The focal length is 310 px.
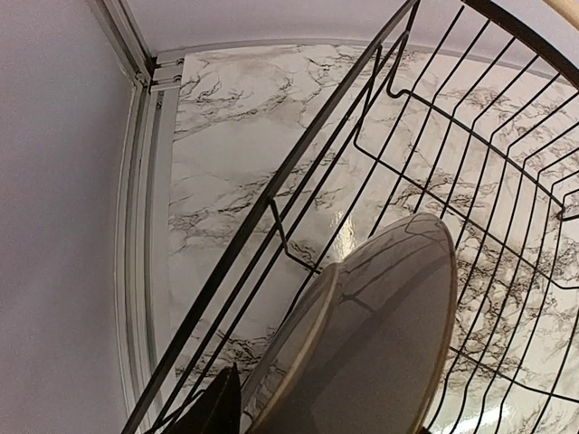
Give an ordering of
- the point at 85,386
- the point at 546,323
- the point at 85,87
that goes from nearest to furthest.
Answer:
the point at 85,386, the point at 85,87, the point at 546,323

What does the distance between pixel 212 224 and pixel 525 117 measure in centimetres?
43.0

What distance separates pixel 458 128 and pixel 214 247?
11.72 inches

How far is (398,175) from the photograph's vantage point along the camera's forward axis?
0.293 m

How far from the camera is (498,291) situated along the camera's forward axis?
269 mm

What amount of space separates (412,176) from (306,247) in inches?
5.13

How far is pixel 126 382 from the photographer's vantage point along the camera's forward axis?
0.273 metres

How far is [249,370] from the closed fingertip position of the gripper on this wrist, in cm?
17.2

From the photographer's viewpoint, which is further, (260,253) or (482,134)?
(482,134)

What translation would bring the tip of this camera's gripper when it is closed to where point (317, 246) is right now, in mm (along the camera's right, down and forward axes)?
(19, -32, 180)

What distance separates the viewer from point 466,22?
0.299m

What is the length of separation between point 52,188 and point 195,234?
0.139 m

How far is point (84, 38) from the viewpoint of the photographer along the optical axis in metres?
0.223

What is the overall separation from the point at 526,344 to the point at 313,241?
0.885 ft

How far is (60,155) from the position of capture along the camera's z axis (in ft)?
0.689

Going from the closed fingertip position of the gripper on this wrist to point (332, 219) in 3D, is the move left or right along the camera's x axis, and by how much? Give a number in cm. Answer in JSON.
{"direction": "right", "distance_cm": 3.3}

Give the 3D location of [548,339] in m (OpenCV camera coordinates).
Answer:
(0.300, 0.138, 0.257)

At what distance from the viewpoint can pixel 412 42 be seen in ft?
1.109

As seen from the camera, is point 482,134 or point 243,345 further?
point 482,134

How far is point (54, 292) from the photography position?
194 mm

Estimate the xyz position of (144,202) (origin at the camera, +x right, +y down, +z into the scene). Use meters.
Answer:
(-0.157, -0.021, 0.292)

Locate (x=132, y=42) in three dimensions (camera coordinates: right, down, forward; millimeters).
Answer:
(-197, -220, 289)

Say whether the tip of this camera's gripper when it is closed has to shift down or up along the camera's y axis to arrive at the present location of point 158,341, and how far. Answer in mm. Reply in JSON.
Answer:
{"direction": "down", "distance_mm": 59}

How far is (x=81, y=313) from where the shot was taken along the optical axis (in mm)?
229

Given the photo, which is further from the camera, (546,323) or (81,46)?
(546,323)

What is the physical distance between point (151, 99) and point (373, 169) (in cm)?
27.3

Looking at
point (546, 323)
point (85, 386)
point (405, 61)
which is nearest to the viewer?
point (85, 386)
